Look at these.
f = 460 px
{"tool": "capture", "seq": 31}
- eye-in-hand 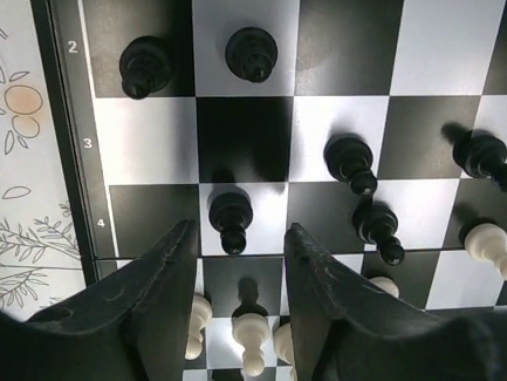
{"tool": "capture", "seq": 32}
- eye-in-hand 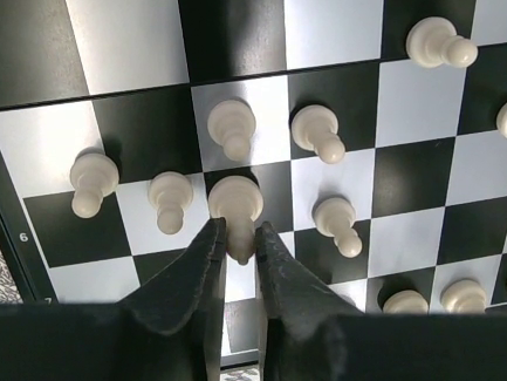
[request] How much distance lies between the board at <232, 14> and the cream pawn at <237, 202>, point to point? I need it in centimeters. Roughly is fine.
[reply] around 6 cm
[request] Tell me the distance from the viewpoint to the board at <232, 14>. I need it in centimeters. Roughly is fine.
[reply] around 14 cm
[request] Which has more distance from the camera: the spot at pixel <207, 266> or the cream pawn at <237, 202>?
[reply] the cream pawn at <237, 202>
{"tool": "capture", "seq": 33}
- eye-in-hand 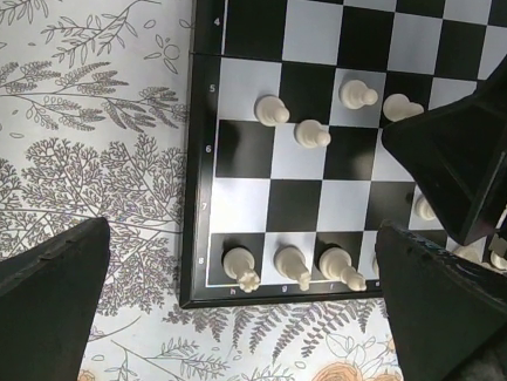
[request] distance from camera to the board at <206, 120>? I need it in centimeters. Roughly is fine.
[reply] around 24 cm
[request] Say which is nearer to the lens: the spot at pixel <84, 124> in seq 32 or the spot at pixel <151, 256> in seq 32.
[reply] the spot at pixel <84, 124> in seq 32
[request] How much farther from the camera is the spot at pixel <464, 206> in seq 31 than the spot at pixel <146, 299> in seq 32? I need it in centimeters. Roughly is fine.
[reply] 9 cm
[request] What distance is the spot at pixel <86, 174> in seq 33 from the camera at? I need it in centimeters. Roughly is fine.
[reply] around 24 cm
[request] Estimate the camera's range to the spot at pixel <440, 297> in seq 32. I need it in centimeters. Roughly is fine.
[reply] around 21 cm
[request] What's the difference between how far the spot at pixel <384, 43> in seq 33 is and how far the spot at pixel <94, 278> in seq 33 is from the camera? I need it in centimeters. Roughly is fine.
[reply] around 12 cm
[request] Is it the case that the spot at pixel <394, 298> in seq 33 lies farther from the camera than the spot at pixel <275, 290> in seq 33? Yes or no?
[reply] no
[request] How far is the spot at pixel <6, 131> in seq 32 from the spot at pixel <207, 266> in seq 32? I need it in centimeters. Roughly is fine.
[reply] around 9 cm
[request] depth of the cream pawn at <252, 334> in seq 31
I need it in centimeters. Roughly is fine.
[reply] around 19 cm
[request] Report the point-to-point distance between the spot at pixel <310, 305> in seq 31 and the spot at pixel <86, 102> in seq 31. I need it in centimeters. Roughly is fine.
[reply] around 9 cm
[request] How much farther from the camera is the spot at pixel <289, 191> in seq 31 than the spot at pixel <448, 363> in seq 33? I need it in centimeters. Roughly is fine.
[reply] 7 cm
